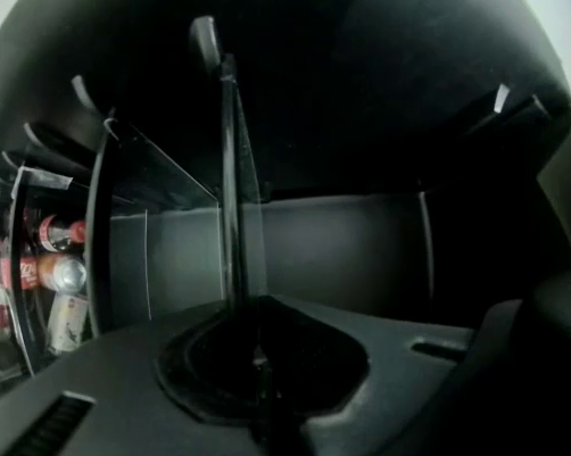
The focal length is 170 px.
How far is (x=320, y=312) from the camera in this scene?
7.8cm

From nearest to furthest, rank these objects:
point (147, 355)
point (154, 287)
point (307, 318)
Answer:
point (147, 355) < point (307, 318) < point (154, 287)

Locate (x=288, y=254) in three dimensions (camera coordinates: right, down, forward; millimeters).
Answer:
(5, 43, 279)

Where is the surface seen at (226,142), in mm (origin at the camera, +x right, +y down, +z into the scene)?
(-28, -42, 75)

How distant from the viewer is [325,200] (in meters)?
0.287

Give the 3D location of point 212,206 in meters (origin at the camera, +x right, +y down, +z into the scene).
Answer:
(-0.118, -0.035, 0.260)

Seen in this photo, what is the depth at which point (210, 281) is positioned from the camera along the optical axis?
262 millimetres

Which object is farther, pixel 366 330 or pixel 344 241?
pixel 344 241

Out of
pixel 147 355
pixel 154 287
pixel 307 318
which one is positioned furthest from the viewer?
pixel 154 287

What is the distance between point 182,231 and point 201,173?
0.142 metres

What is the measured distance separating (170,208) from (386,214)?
0.377 m

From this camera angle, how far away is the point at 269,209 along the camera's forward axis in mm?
276

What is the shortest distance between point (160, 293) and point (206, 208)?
0.175m

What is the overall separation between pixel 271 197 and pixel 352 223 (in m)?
0.145

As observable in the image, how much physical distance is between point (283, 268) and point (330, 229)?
0.101 meters

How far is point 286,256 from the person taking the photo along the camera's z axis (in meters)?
0.279

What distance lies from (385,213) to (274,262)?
0.711ft

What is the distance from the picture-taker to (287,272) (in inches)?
10.97

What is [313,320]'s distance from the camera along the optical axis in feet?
0.236

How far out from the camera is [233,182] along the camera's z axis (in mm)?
75

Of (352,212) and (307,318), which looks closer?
(307,318)

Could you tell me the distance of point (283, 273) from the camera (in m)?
0.278

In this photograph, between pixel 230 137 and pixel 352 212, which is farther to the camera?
pixel 352 212
